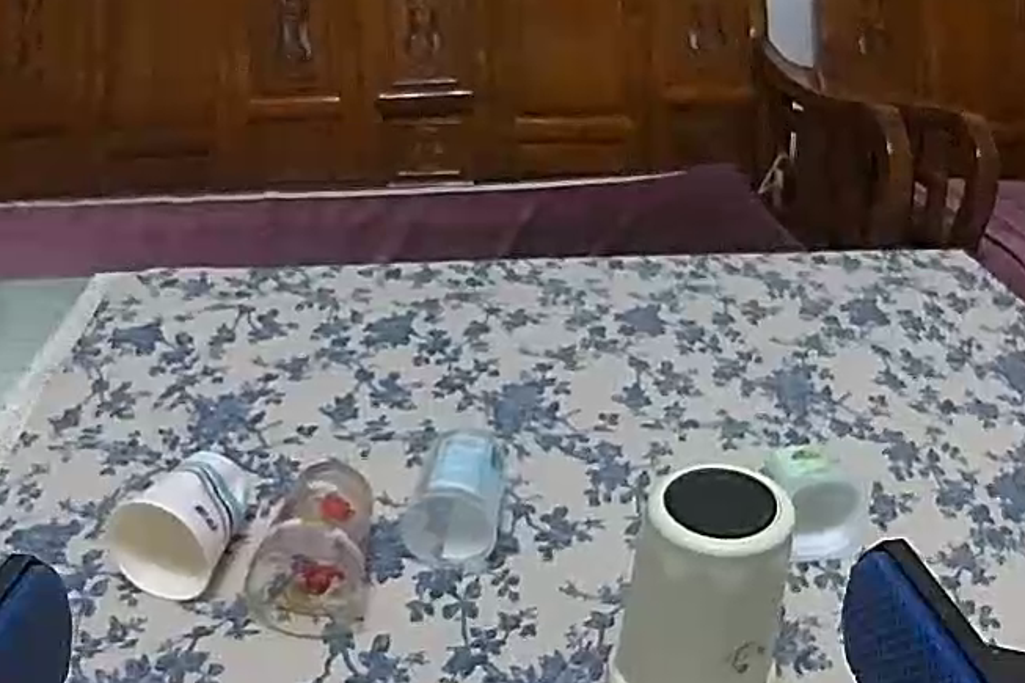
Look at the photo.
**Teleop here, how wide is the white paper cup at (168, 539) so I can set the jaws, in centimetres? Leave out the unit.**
6.3

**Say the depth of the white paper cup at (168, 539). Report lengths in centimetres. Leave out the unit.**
54.9

